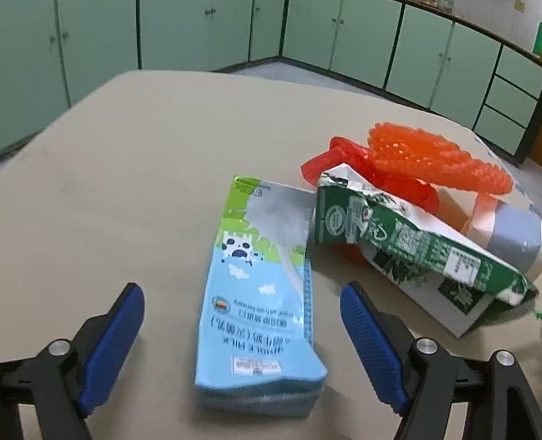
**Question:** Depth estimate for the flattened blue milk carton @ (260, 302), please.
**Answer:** 0.13 metres.

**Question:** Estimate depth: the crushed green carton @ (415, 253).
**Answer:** It's roughly 0.14 metres from the lens.

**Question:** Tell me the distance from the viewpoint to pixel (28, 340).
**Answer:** Somewhere near 0.11 metres.

